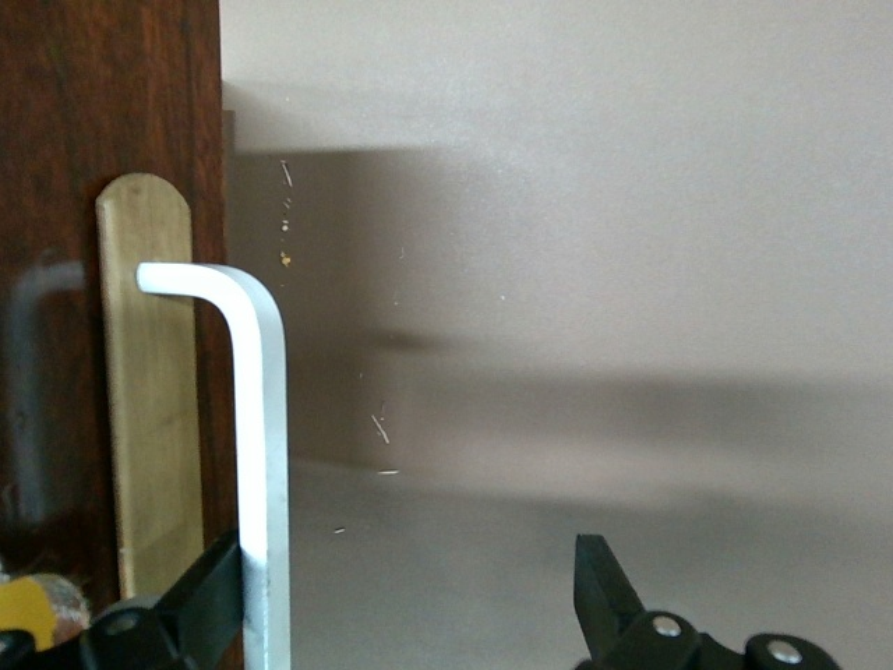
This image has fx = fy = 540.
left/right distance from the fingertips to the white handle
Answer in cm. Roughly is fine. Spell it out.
left by four centimetres
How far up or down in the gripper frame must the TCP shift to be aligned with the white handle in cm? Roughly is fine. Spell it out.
up by eight centimetres
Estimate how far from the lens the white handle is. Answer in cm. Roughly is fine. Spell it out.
thirteen centimetres
